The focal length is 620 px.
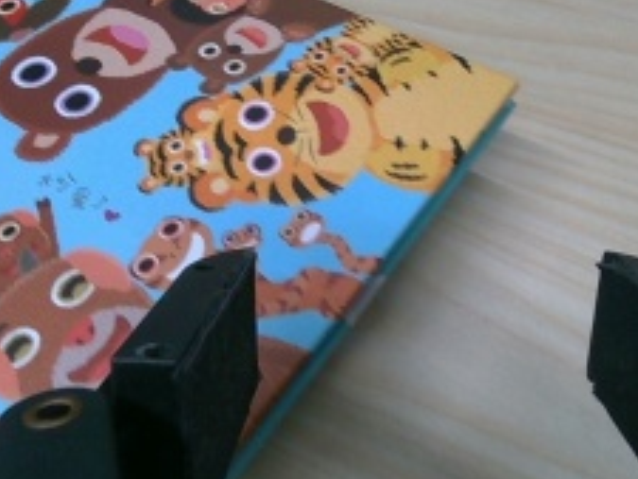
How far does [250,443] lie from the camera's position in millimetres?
94

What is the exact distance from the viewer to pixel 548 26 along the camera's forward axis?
20.5 centimetres

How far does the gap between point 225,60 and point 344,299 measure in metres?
0.077

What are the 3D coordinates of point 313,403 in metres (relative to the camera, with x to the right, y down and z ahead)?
(-0.001, 0.038, 0.143)

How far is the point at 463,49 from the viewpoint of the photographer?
20.3 cm

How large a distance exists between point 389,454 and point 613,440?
4.9cm

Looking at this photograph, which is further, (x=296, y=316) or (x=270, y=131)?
(x=270, y=131)

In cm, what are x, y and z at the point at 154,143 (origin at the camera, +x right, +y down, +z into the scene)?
(-3.9, -2.3, 14.9)

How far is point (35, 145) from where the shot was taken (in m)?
0.152

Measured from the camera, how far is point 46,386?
0.118m

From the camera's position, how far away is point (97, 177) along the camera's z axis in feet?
0.476

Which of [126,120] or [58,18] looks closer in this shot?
[126,120]

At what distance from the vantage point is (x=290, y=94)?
0.505ft

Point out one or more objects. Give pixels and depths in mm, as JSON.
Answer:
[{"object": "cover", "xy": [49, 117], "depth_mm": 157}]

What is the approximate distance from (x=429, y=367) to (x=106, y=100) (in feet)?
0.339

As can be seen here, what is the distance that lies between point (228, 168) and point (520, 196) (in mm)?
81

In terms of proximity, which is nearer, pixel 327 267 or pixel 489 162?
pixel 327 267

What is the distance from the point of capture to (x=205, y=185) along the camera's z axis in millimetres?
141
